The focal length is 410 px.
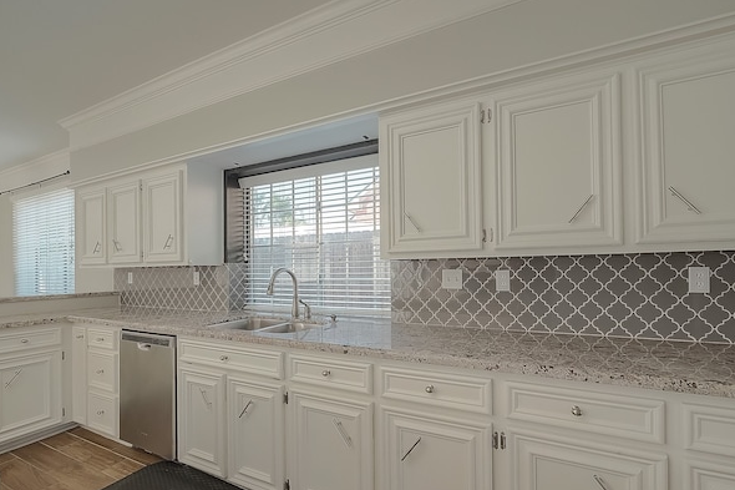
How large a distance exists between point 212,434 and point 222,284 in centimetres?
130

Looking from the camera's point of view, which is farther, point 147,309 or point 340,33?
point 147,309

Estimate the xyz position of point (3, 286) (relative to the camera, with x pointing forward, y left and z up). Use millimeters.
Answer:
(6404, 5580, -628)

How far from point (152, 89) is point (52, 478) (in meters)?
2.77

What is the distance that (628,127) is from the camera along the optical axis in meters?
1.62

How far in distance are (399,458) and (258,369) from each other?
89 cm

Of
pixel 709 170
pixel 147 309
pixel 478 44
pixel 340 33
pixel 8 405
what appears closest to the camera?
pixel 709 170

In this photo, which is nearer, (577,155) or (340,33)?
(577,155)

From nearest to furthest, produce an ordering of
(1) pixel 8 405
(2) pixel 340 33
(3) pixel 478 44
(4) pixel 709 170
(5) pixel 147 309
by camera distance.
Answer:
(4) pixel 709 170, (3) pixel 478 44, (2) pixel 340 33, (1) pixel 8 405, (5) pixel 147 309

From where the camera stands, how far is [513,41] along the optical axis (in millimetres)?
1830

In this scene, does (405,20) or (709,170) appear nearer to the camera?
(709,170)

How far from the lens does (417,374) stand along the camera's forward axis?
1770mm

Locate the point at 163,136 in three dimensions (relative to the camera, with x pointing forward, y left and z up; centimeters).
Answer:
(326, 160, 85)

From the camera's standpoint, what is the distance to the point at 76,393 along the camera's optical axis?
133 inches

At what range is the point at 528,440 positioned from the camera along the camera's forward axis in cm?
155

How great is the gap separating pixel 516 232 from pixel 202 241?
95.4 inches

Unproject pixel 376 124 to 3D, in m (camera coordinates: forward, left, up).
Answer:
(2.48, -0.06, 0.72)

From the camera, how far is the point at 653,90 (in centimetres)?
158

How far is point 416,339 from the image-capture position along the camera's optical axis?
2.03 m

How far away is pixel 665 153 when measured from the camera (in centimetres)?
156

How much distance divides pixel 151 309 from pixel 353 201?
222cm

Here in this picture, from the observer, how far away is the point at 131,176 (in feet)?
11.5

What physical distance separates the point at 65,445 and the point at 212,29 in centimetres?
319
